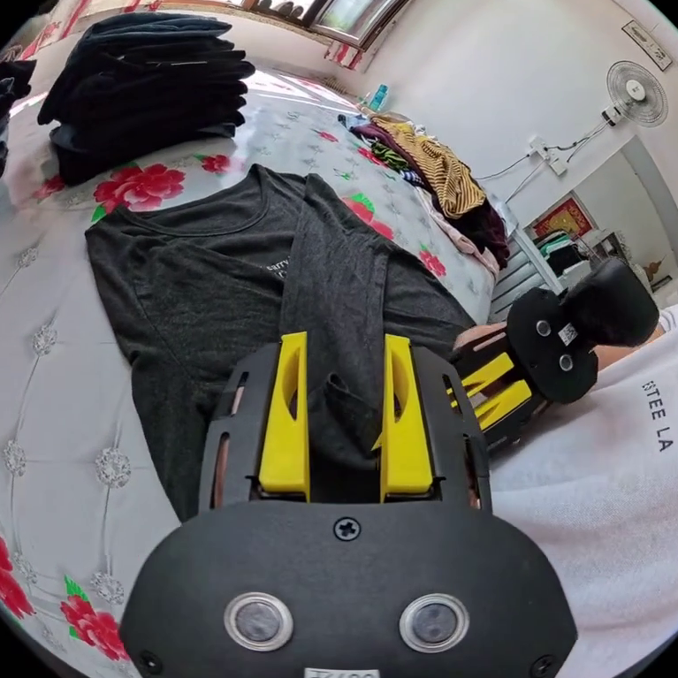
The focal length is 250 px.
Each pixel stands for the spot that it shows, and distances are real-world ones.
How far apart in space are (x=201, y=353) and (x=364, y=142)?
3.487 ft

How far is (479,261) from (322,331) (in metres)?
0.698

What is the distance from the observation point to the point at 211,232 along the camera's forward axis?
0.972 feet

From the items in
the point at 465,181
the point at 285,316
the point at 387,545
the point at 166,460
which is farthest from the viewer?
the point at 465,181

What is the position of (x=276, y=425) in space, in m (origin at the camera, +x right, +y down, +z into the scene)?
(-0.021, 0.028, 0.077)

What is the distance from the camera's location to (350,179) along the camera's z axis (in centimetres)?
57.2

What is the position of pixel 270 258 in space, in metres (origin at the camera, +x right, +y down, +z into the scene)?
(-0.094, -0.110, 0.324)

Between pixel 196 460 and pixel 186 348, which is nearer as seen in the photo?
pixel 196 460

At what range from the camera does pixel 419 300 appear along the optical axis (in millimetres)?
438

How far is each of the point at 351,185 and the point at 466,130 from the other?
1824mm

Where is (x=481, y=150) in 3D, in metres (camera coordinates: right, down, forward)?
(1.119, -1.511, 1.438)

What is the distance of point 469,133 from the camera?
1.401 m

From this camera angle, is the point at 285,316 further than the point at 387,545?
Yes

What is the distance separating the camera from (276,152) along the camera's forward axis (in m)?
0.488

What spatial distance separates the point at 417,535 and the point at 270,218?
16.35 inches

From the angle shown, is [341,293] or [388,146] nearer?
[341,293]

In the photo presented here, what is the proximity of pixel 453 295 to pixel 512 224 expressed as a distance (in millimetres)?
1759

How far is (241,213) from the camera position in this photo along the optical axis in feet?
1.111

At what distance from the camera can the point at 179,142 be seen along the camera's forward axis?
35.1 cm

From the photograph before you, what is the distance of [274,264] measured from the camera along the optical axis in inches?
12.70

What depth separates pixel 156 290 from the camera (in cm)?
22.0

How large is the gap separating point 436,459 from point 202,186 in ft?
1.553

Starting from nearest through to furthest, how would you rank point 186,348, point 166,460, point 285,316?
point 166,460 → point 186,348 → point 285,316
